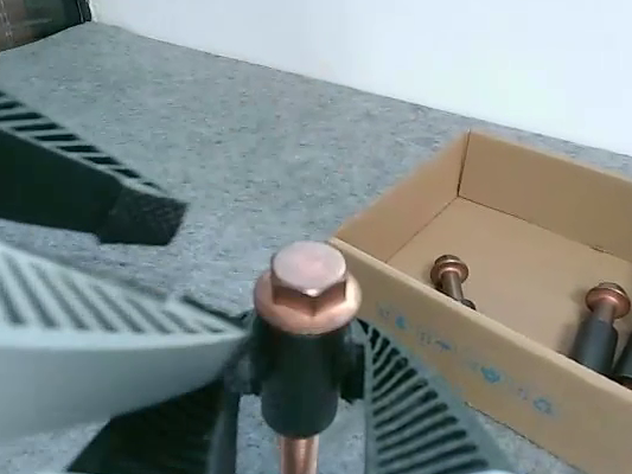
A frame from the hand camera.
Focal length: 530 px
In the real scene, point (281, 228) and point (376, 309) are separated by 4.6 in, point to point.
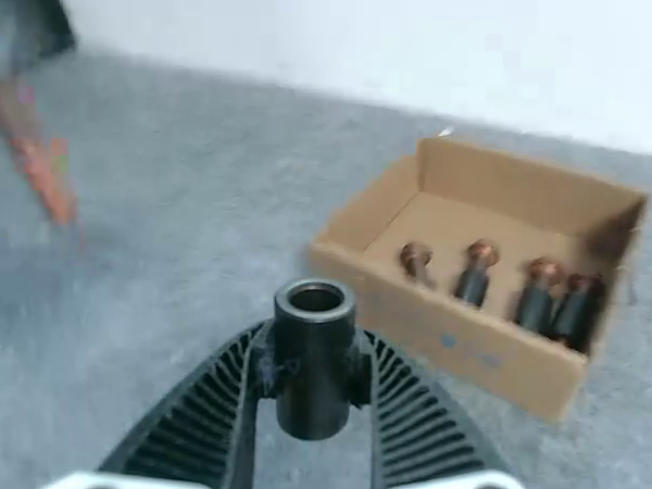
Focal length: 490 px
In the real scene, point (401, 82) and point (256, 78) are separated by 7.4 in, point to point.
